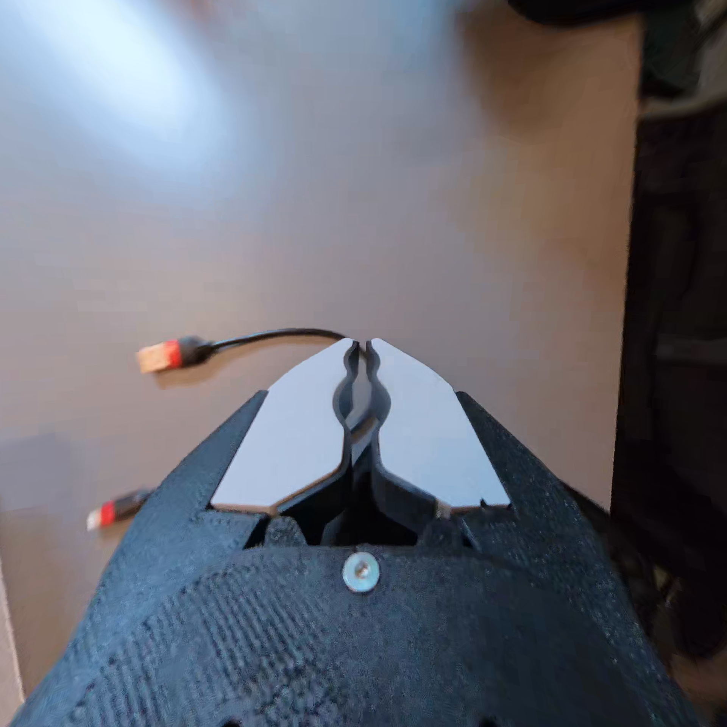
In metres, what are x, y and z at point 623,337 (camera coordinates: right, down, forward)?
(0.174, -0.017, 0.205)

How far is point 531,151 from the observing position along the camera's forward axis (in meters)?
0.203

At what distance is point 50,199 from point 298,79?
157 millimetres

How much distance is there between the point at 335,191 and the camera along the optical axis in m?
0.184

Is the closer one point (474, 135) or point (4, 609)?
point (4, 609)

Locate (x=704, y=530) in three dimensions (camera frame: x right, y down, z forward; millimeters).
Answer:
(216, 106, 193)

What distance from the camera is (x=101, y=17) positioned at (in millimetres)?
176

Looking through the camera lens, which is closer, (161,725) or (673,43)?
(161,725)

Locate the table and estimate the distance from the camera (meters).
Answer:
(354,197), 0.185 meters

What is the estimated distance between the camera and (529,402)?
0.612ft

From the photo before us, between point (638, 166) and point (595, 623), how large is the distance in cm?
29.7

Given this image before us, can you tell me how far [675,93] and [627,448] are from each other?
350 mm

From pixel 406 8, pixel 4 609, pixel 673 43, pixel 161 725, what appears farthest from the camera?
pixel 673 43

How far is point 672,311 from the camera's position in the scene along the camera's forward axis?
18.8 cm

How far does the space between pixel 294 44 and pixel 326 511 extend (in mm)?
263

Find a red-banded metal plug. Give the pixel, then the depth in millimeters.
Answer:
(165,356), 159 millimeters

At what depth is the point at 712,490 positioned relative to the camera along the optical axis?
0.176m

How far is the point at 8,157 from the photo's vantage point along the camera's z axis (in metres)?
0.163

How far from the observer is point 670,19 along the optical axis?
284mm
